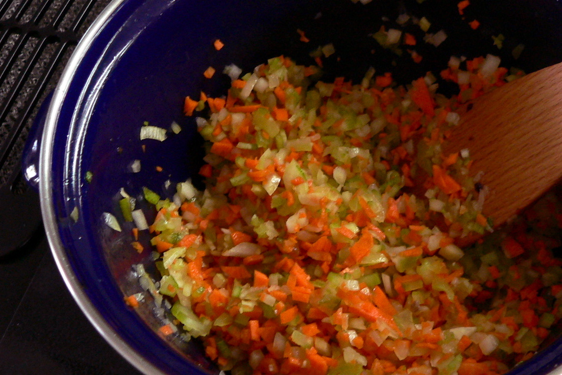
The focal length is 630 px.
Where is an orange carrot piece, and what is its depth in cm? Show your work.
Position in the image: (245, 108)
Endpoints: (230, 110), (262, 107)
Size in the image = √((262 - 230)² + (110 - 107)²) = 32 px
Physical size ≈ 1.3 cm
Distance from the camera = focal length × physical size / size in the image = 630 × 1.3 / 32 = 25.6 cm
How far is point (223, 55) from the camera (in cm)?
25.5
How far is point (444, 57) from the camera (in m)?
0.268
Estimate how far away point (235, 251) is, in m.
0.248
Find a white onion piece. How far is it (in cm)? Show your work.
Position in the image: (243, 250)
Endpoints: (222, 253), (260, 247)
Size in the image = √((260 - 222)² + (253 - 247)²) = 38 px
Physical size ≈ 1.5 cm
Distance from the camera = focal length × physical size / size in the image = 630 × 1.5 / 38 = 24.9 cm
